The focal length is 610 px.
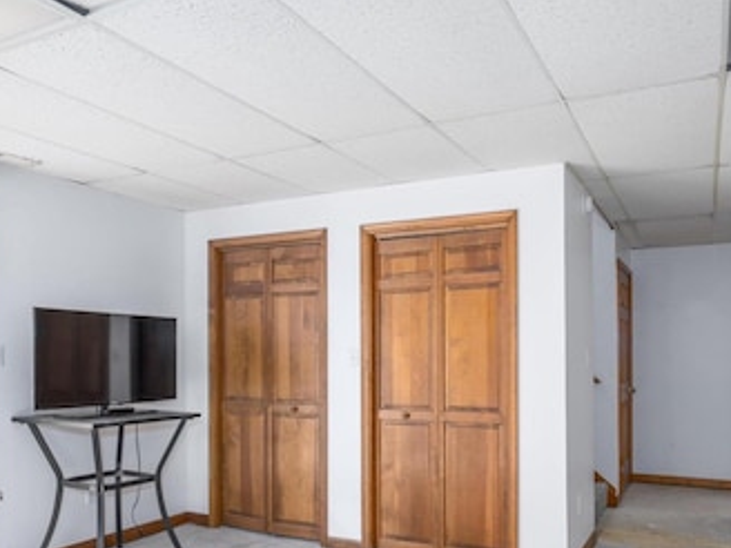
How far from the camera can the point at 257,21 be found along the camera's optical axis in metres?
2.30

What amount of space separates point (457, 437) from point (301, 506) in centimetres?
143

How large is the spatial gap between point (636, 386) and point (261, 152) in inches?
194

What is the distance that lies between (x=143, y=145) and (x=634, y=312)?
17.2ft

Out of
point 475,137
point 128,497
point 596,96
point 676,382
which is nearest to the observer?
point 596,96

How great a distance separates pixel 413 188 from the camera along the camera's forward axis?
4.33 meters

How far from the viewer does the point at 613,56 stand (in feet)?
7.86

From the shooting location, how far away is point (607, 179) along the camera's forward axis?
4.06 m

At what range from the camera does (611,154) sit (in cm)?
355

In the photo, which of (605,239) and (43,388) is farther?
(605,239)

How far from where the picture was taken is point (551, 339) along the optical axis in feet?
12.1

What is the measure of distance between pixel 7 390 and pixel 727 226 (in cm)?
586

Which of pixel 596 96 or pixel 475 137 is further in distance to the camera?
pixel 475 137

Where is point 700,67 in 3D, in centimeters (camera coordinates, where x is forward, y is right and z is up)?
(242, 136, 82)

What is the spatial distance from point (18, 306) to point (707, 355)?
20.3ft

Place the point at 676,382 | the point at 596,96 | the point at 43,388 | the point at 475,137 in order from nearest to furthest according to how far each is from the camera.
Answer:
the point at 596,96 < the point at 475,137 < the point at 43,388 < the point at 676,382

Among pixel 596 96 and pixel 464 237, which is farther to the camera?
pixel 464 237

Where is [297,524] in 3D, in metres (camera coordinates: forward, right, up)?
(4.61, -0.51, -1.94)

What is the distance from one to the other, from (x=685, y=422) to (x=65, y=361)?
5.81 meters

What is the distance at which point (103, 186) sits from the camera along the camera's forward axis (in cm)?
470

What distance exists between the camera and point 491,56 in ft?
8.06

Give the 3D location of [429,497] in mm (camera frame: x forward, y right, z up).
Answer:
(4069, 448, -1559)

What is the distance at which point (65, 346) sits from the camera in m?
4.15
